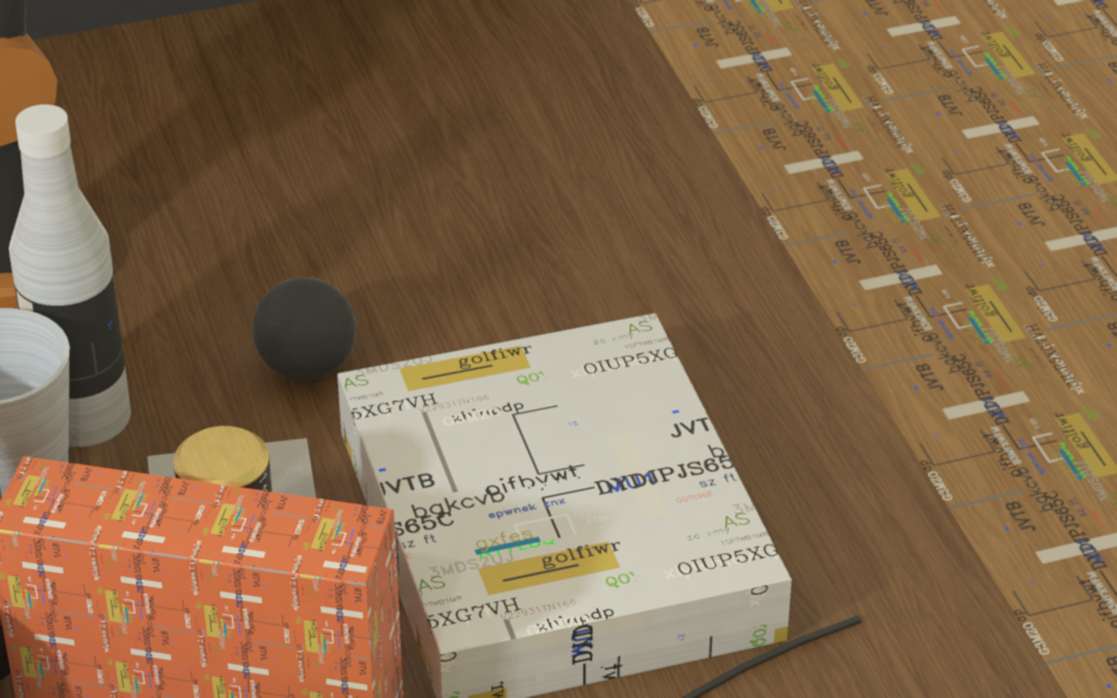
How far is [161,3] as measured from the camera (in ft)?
7.062

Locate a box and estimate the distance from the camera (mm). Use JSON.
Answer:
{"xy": [561, 511], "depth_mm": 1669}

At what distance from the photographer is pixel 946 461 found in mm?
3049

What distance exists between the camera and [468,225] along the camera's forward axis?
196.3cm

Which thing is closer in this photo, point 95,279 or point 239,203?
point 95,279

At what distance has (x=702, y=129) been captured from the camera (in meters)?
2.050

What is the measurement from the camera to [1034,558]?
2.936 meters

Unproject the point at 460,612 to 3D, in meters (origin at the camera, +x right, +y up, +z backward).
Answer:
(-0.055, -0.149, -1.606)

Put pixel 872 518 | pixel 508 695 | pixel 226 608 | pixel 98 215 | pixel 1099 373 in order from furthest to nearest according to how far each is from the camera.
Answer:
pixel 1099 373 → pixel 98 215 → pixel 872 518 → pixel 508 695 → pixel 226 608

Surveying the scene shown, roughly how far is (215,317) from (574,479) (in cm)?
32.3

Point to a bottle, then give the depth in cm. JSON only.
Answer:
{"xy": [69, 276], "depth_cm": 170.2}

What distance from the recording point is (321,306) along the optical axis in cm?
179.8

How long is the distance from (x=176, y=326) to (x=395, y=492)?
27.1cm

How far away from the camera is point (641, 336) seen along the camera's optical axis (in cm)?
179.2

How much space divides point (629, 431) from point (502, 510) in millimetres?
103

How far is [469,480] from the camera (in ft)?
5.543

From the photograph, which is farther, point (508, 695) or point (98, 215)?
point (98, 215)

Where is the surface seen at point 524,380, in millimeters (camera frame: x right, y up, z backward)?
(-21, -20, -1759)

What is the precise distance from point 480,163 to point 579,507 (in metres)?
0.419
